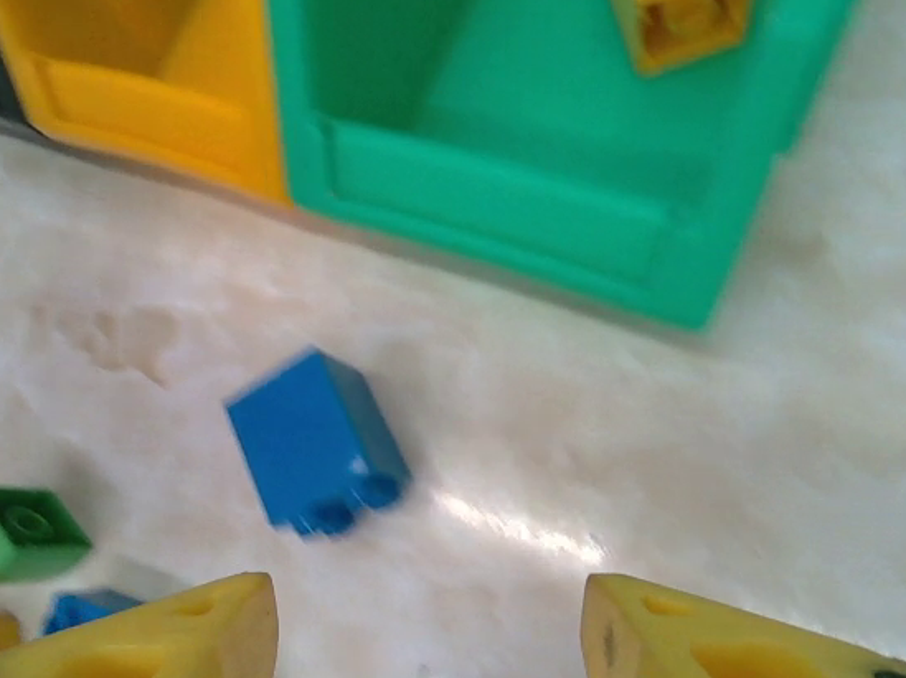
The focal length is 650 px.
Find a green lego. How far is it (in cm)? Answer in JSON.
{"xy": [2, 535], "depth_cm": 19.5}
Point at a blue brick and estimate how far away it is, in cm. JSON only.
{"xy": [320, 452], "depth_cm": 16.9}
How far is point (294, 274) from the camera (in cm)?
22.3
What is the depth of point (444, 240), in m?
0.171
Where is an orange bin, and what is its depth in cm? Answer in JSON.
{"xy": [137, 58], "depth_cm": 25.4}
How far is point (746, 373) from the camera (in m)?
0.170
